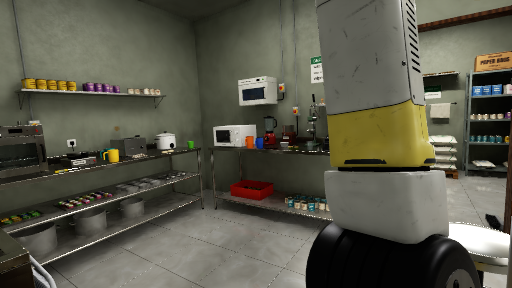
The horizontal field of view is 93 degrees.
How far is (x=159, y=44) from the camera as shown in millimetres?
3550

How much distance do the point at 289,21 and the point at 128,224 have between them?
10.159 feet

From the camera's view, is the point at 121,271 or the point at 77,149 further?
the point at 77,149

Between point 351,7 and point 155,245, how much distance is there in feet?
9.18

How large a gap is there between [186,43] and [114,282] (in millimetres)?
3403

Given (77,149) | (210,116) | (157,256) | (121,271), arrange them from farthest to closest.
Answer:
(210,116) → (77,149) → (157,256) → (121,271)

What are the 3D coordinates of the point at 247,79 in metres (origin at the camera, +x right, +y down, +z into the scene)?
(-0.115, -0.873, 3.290)

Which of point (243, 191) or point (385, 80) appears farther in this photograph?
point (243, 191)

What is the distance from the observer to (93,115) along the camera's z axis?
9.345ft

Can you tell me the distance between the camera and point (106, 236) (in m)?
2.37

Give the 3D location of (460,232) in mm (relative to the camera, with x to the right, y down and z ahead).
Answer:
(1004, 435, 1194)

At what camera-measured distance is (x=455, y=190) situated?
11.949ft

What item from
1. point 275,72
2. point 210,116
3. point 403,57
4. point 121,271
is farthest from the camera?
point 210,116

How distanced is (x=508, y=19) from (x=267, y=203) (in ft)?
16.91

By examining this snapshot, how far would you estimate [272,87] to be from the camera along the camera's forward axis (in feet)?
10.71

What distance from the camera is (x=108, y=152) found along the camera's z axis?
8.044 feet

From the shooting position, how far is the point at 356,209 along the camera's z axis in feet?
0.76

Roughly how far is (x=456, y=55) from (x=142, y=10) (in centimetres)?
545.2

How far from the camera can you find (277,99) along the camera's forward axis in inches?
132.05

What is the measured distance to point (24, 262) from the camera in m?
0.46

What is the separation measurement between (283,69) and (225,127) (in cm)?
111.0

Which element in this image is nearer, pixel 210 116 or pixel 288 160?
pixel 288 160

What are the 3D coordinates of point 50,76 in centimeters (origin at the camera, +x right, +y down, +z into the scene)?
(-212.0, -69.7, 250.9)
